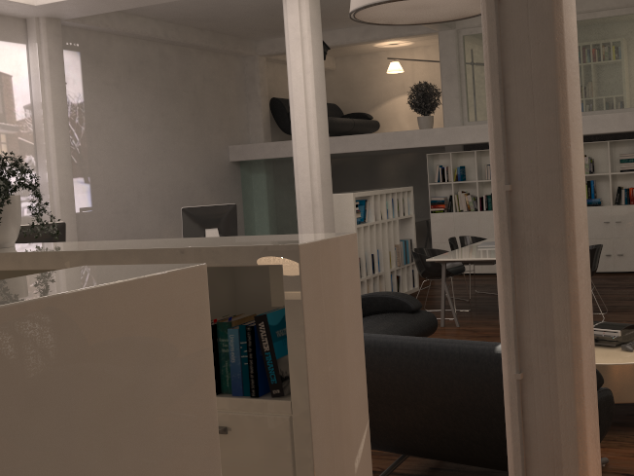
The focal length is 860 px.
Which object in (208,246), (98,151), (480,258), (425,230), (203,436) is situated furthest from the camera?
(425,230)

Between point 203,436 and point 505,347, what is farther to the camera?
point 505,347

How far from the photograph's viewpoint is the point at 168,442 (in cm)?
274

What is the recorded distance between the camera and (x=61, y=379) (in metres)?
2.36

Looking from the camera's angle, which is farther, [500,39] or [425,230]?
[425,230]

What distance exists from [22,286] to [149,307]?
363 millimetres

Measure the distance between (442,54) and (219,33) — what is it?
15.6 ft

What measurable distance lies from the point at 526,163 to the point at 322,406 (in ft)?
5.19

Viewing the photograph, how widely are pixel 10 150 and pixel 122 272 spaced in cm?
1186

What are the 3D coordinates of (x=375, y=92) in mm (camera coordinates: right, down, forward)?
(1550, -3821, 22564)

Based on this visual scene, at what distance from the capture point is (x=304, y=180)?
11980mm

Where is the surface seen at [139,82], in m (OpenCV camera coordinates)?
(-3.35, -2.95, 16.55)

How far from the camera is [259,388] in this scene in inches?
144

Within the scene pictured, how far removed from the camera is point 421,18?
8272 millimetres

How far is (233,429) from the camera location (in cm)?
371

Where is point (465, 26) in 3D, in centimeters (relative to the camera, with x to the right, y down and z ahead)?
(301, -430, 1723)

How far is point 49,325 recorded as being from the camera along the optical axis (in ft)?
7.61

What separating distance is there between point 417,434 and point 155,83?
12.7 meters

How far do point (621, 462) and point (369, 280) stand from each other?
7308mm

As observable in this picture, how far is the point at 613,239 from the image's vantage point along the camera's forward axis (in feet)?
51.8

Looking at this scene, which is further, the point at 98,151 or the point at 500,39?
the point at 98,151

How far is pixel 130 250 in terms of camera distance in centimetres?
389

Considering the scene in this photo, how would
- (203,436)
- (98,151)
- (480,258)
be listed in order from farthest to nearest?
(98,151), (480,258), (203,436)
